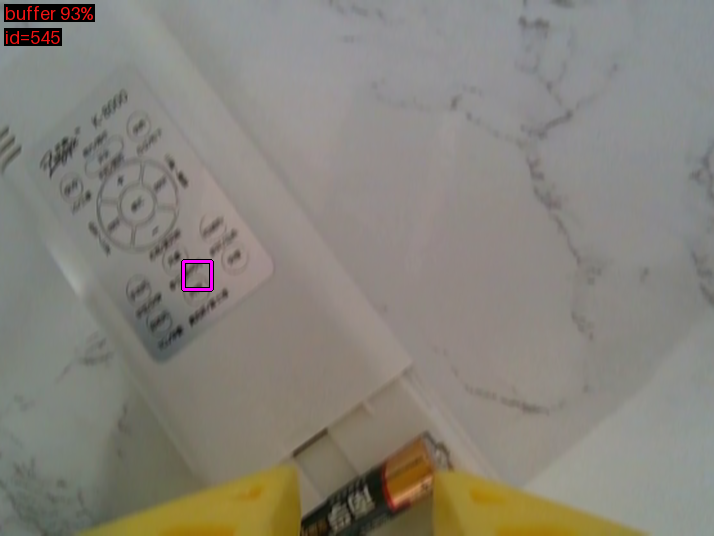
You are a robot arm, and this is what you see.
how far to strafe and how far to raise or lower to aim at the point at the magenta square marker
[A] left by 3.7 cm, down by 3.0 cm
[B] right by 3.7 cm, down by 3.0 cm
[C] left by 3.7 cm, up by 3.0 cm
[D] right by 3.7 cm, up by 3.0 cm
C
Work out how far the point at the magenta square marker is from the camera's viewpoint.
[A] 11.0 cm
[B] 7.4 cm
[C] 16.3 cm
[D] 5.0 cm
A
